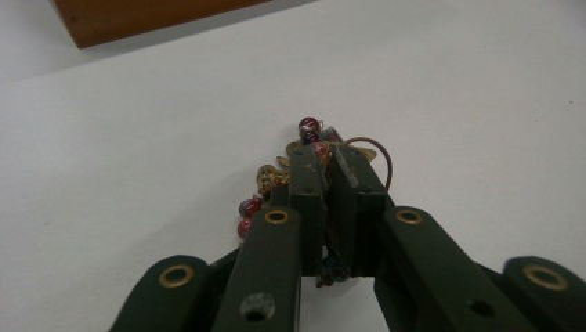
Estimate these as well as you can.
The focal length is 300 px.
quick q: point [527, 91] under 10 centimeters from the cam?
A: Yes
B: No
B
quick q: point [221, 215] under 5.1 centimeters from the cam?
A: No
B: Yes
A
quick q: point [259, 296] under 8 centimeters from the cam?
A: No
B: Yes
B
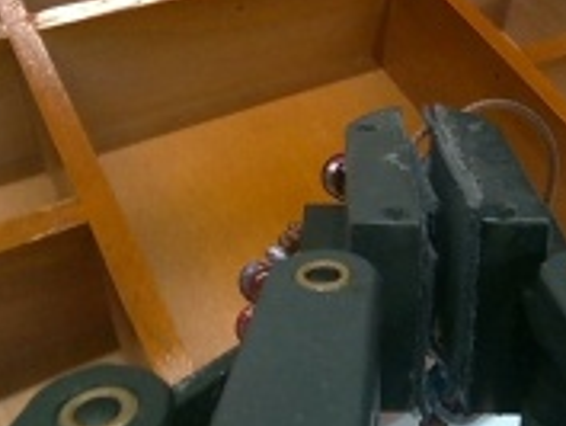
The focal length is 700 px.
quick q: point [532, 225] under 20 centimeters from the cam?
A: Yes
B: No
A
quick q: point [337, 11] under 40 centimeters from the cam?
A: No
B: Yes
B
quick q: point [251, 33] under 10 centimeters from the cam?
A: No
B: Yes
A
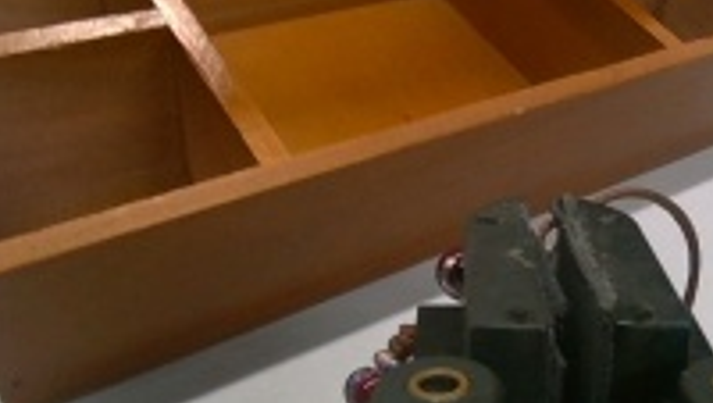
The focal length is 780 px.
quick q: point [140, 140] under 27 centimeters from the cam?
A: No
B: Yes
B
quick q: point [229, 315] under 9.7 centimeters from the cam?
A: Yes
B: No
B
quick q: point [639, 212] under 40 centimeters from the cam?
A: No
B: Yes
B
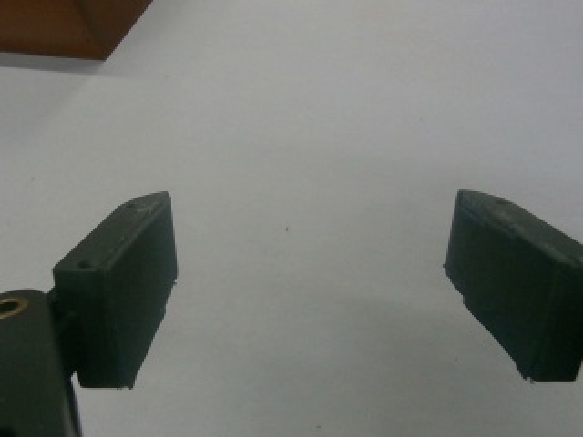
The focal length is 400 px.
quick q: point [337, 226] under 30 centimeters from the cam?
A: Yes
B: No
A
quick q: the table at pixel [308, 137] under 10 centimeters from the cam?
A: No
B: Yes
A
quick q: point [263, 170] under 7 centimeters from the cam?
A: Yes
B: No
B
